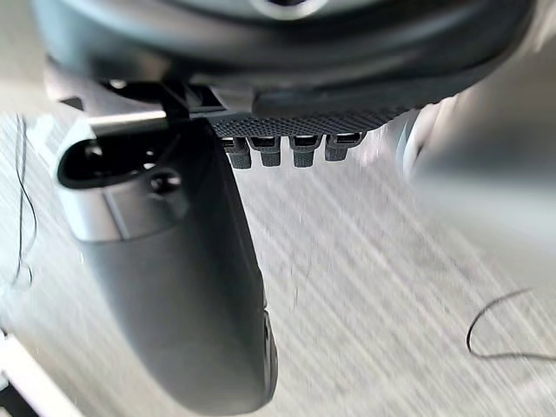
| farther from camera (point column 390, row 310 vs point column 43, row 216) | Point column 43, row 216. |
| point column 72, row 347 camera depth | 1275 millimeters. |
| camera depth of point column 392, row 215 | 670 millimeters. |
